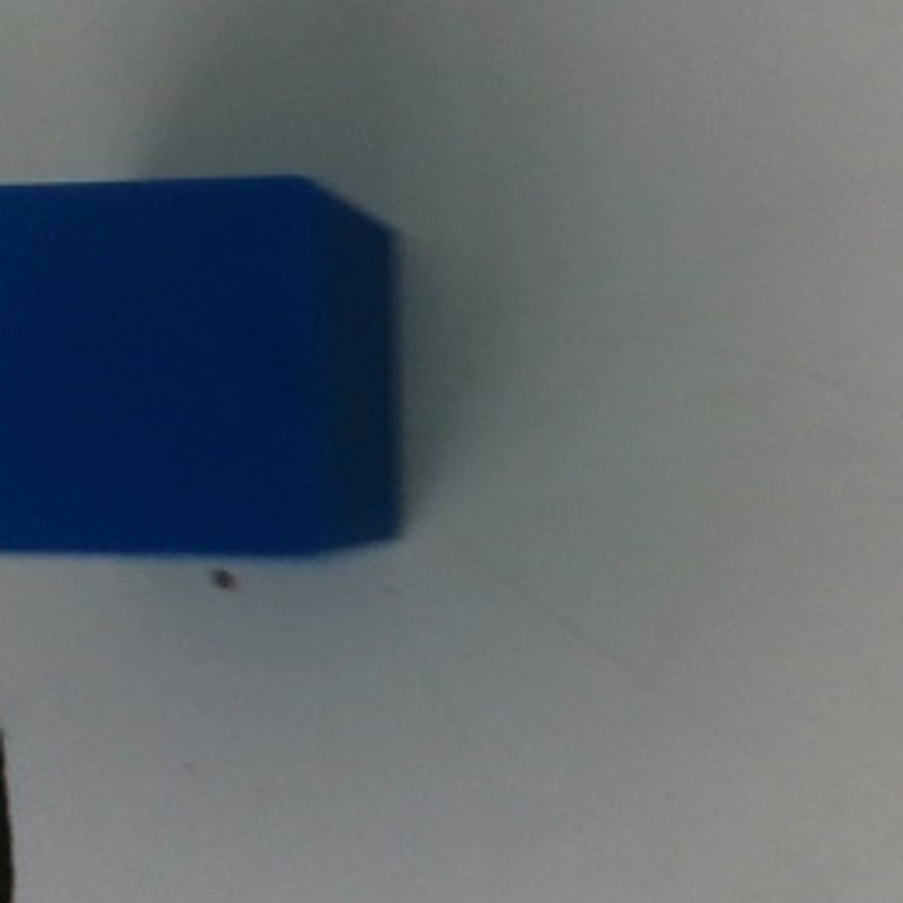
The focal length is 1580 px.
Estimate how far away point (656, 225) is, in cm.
24.5
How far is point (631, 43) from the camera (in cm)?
24.8
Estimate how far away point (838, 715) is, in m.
0.235
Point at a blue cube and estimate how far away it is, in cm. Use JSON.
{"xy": [180, 365], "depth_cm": 20.5}
